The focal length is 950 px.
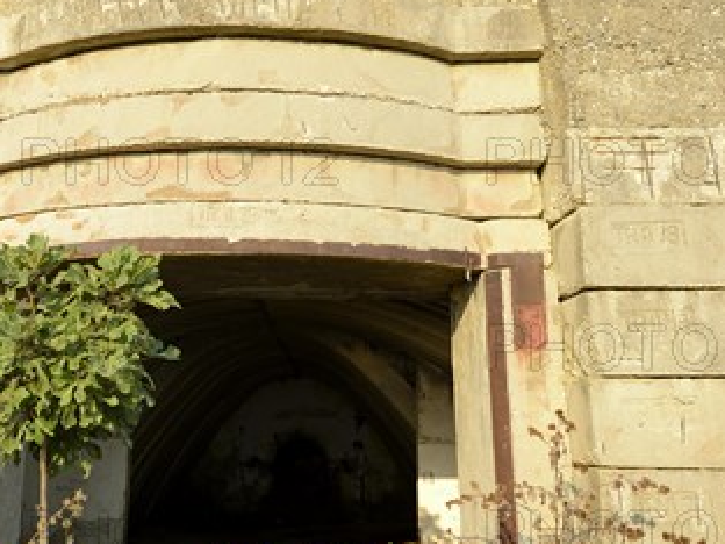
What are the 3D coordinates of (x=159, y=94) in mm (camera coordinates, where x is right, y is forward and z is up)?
(-1043, 4789, 913)

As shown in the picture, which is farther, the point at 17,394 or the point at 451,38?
the point at 451,38

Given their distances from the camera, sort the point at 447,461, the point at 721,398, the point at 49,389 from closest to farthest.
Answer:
the point at 49,389
the point at 721,398
the point at 447,461

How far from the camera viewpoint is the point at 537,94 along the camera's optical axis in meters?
5.20

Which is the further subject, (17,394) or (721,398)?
(721,398)

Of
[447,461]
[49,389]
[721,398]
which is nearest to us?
[49,389]

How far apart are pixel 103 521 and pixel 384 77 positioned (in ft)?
15.3

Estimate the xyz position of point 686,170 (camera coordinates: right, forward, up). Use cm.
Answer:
(159, 492, 51)

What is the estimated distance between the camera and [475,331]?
5.13 metres

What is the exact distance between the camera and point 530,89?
17.1ft

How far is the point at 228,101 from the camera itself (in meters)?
4.75

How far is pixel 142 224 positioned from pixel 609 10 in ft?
9.04

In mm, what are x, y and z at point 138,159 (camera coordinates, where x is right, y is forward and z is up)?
(-1144, 4766, 575)

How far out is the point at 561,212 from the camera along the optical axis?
4.96 meters

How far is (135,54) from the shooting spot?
16.1ft

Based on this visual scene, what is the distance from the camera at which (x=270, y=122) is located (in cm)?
474

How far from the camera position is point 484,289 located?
16.5 feet

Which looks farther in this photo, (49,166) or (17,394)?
(49,166)

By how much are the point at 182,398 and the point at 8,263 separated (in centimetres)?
619

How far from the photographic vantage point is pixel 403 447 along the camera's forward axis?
10990 mm

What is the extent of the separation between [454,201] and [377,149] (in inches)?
20.4

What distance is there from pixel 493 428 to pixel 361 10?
2.23 meters

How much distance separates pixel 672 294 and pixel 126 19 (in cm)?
303
